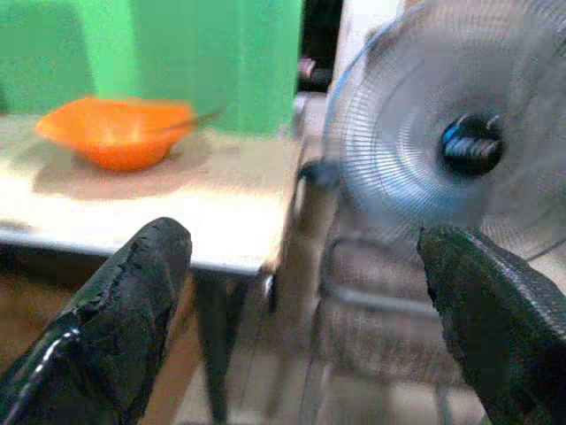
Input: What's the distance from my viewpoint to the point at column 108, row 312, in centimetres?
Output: 6.4 cm
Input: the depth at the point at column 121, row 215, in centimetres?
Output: 37.2 cm
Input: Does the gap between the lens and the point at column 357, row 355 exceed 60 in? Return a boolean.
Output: false
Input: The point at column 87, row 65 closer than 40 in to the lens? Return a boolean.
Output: true
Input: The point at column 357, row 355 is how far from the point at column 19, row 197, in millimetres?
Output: 609 mm
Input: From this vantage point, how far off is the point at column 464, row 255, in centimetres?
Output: 8.0 cm
